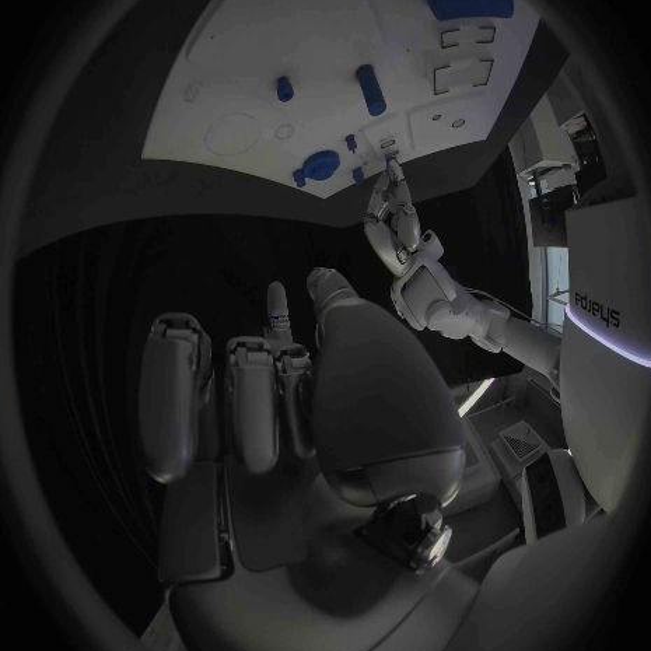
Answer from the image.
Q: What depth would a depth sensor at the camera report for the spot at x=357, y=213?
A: 666 mm
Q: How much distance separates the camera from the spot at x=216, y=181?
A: 222 mm
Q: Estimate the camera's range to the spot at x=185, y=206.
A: 239 mm
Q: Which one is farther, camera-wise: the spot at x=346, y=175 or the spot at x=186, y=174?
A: the spot at x=346, y=175
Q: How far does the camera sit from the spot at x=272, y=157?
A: 218 mm
